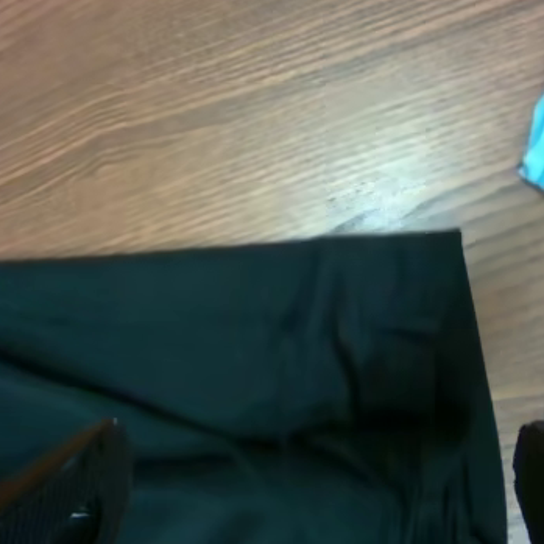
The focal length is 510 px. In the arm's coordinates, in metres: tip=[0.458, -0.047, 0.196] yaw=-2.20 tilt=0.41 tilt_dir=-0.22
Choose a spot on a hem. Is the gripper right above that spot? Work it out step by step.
Hem: pixel (421, 342)
Spot straight below the gripper: (383, 304)
Offset right in the picture ≈ 0.021 m
Offset up in the picture ≈ -0.021 m
Picture right, in the arm's axes = (cos(yaw), sin(yaw)) = (cos(-2.20), sin(-2.20)) = (-0.589, -0.808)
Picture up, in the arm's axes = (-sin(yaw), cos(yaw)) = (0.808, -0.589)
Move = offset right × picture right + offset up × picture up = 0.021 × (-0.589, -0.808) + (-0.021) × (0.808, -0.589) = (-0.029, -0.005) m
Goal = tip + move = (0.458, -0.047) + (-0.029, -0.005) = (0.429, -0.052) m
Length of the move = √((-0.029)² + (-0.005)²) = 0.029 m
Lined up (within 0.02 m)? 0.029 ≥ 0.02, so no
